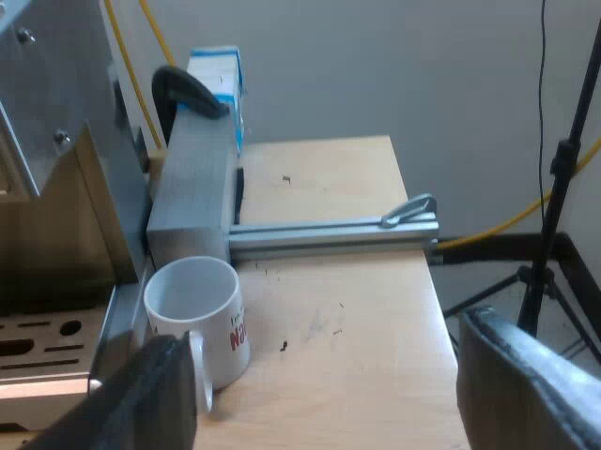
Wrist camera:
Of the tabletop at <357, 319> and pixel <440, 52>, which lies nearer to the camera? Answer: the tabletop at <357, 319>
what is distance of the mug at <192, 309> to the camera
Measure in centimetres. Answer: 55.3 centimetres
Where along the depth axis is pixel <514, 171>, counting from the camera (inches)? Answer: 63.3 inches
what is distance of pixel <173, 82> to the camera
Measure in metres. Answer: 0.782 metres
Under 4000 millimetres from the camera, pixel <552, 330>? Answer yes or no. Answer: yes
